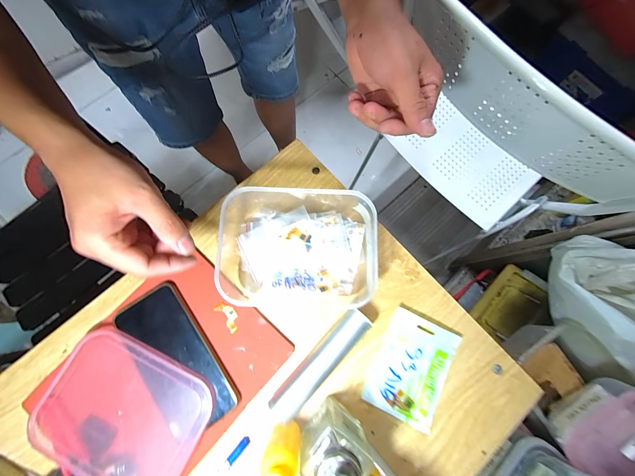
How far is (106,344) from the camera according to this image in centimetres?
30.8

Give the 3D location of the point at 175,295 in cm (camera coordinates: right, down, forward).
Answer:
(-17.1, 7.0, 32.8)

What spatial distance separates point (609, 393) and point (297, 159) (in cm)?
51.2

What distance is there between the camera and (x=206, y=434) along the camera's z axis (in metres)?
0.302

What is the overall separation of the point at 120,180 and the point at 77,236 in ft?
0.174

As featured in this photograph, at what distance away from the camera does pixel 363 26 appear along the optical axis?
0.820ft

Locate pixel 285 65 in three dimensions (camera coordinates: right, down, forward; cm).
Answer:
(-7.3, -39.8, 62.8)

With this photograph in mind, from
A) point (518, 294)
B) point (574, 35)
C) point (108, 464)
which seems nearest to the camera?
point (108, 464)

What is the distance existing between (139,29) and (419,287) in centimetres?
57.6

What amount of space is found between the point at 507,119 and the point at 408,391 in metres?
0.391

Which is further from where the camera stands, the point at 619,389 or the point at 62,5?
the point at 62,5

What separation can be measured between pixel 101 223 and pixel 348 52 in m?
0.280

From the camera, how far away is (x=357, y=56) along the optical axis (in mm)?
274

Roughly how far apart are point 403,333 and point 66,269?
74.6 cm

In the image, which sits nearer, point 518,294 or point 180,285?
point 180,285

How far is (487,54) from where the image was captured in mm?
345

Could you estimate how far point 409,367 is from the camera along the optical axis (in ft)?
1.085

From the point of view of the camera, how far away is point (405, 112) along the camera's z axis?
25.6 cm

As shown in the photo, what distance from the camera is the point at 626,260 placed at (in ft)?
1.299

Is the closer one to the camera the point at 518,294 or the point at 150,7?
the point at 150,7

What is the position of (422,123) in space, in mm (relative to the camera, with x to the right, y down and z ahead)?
(98, -107, 253)

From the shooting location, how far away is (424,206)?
3.796ft

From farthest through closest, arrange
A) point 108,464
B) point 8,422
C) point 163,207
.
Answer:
1. point 8,422
2. point 108,464
3. point 163,207
